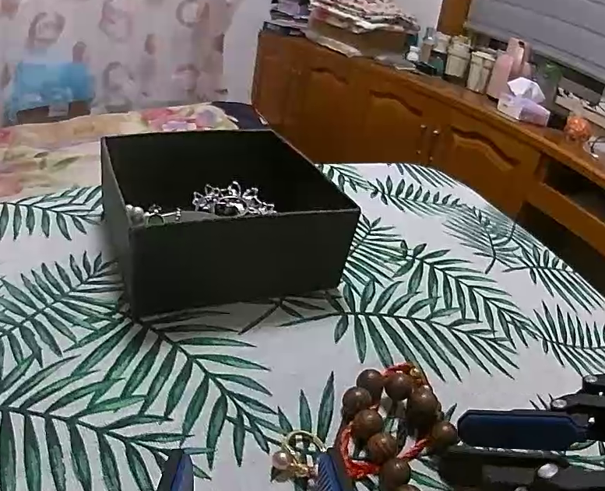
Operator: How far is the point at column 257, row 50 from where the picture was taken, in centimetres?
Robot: roughly 225.2 cm
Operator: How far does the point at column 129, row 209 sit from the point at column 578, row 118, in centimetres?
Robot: roughly 151.0 cm
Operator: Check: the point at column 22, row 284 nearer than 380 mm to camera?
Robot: yep
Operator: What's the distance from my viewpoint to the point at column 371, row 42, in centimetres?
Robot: roughly 172.4 cm
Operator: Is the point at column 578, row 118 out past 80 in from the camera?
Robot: nope
